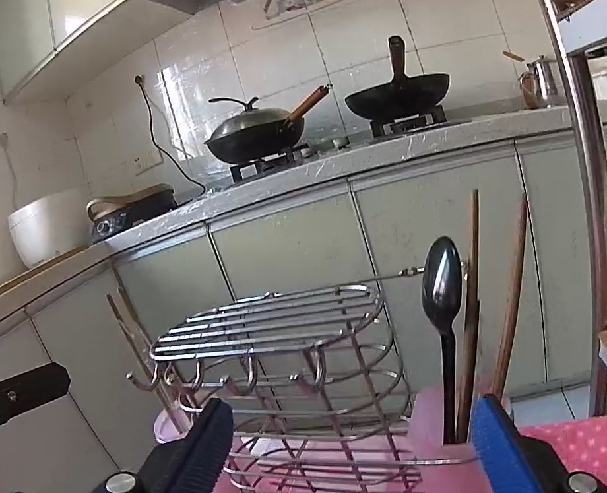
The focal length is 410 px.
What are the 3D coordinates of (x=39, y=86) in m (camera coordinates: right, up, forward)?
(-1.182, 0.734, 1.421)

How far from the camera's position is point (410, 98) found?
1.03 m

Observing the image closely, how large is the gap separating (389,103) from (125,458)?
1262mm

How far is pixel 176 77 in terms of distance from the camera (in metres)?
1.57

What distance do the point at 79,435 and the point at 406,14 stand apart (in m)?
1.69

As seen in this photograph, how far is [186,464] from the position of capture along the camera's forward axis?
0.283ft

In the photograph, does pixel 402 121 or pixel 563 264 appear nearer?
pixel 563 264

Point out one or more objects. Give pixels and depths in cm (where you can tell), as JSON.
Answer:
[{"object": "wire dish rack", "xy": [297, 375]}, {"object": "metal shelf post", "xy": [575, 111], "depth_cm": 37.5}, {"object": "black spoon", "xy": [443, 289], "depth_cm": 21.7}]

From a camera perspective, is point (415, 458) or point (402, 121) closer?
point (415, 458)

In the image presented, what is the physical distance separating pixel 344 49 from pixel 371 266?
2.867 ft

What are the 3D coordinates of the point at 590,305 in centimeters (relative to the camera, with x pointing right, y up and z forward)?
(73.4, -13.6, 84.9)

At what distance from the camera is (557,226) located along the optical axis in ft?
2.71

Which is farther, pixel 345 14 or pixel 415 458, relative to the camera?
pixel 345 14

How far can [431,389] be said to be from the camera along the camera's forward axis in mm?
230

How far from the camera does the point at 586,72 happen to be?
348 mm

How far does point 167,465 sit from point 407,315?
96.6cm

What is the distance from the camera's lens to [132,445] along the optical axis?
104.8 centimetres

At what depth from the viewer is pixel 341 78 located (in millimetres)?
1411
